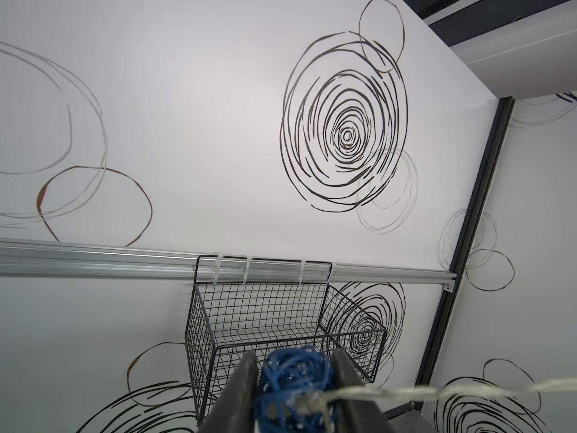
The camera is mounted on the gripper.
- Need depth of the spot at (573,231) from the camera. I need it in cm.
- 57.0 cm.
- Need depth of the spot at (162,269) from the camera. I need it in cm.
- 34.8 cm.
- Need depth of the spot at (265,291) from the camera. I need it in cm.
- 44.8 cm.
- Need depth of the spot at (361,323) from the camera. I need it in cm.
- 63.3 cm.
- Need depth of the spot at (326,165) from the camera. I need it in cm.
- 47.8 cm.
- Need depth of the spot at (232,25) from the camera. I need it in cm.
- 35.3 cm.
